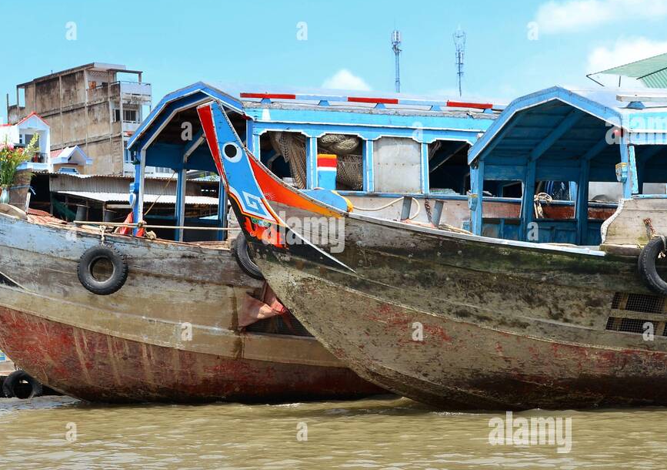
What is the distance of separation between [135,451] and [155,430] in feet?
3.43

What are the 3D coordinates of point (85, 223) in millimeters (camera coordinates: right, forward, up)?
(-2488, 10095, 121)

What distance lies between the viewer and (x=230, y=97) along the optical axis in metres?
11.3

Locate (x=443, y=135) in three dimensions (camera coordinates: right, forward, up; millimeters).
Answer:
(1260, 11681, 1141)

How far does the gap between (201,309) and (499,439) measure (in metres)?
3.76

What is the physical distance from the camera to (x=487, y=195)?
13687mm

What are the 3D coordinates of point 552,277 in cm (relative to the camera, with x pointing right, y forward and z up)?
(182, 846, -36)

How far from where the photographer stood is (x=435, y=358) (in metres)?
8.65

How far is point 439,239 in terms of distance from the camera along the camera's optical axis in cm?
845

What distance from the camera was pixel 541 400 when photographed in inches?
347

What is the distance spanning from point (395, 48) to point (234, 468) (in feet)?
78.5

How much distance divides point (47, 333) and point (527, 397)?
15.9 feet

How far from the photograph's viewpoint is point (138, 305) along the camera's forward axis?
10084 millimetres

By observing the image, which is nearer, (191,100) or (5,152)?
(191,100)

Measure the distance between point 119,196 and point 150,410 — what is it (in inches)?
705

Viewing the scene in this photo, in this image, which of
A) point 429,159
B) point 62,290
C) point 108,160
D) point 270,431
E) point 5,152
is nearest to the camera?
point 270,431

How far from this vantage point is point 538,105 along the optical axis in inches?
396

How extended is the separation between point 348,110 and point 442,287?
342 cm

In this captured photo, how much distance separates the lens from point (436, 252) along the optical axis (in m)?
8.47

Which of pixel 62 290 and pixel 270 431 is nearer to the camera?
pixel 270 431

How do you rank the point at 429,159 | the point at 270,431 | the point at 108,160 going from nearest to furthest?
1. the point at 270,431
2. the point at 429,159
3. the point at 108,160

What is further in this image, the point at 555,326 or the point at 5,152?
the point at 5,152

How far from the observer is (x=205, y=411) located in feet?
32.2
